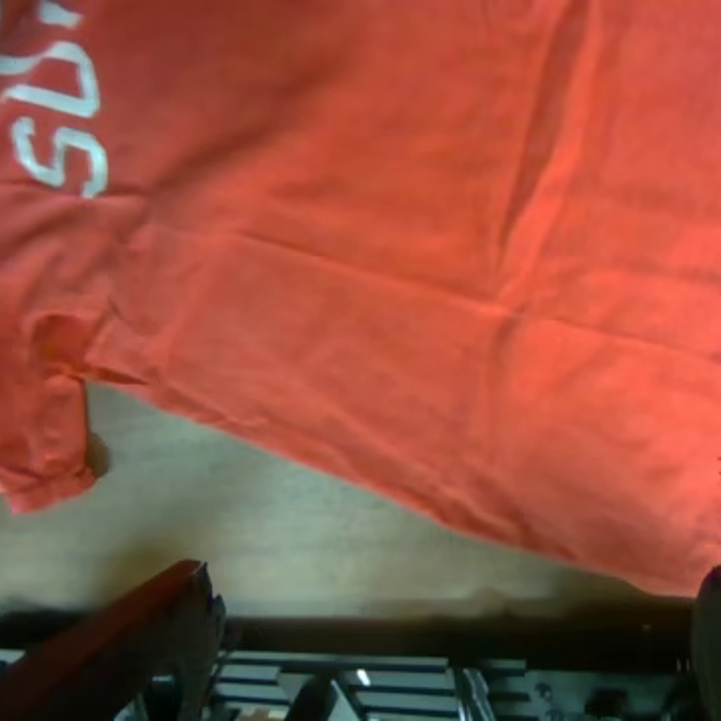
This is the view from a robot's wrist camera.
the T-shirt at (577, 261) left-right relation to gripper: right
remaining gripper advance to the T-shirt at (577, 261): 6.7 inches
